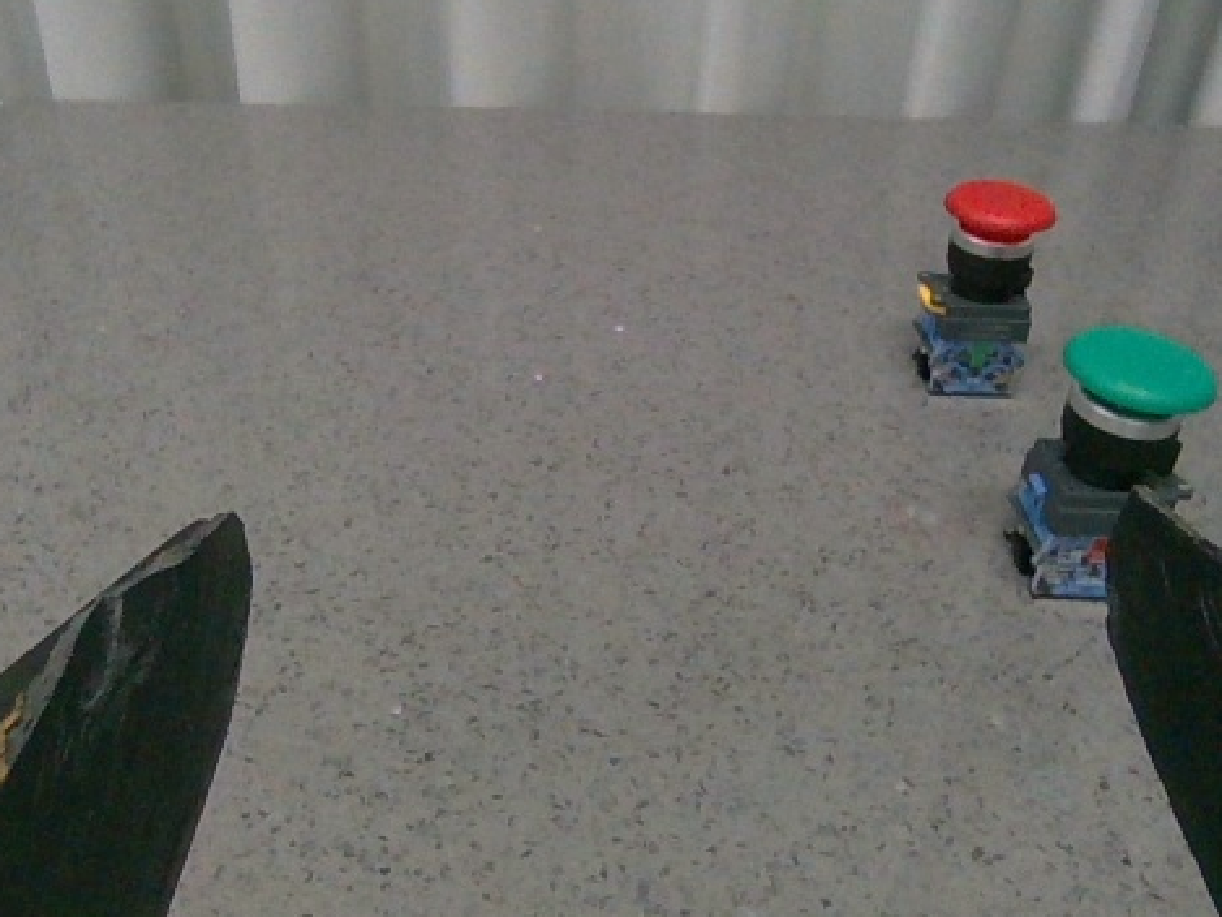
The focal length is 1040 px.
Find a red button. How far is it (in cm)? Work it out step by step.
Pixel: (996, 212)
Endpoints: (949, 212), (1053, 212)
Size in the image = 1053 - 949 = 104 px
True size ≈ 3.5 cm
Depth = focal length * true size / size in the image = 1040 * 3.5 / 104 = 35.0 cm
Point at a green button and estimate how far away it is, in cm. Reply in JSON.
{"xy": [1142, 371], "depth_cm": 26.8}
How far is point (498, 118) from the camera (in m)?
0.691
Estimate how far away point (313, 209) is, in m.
0.552
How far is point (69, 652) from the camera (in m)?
0.075
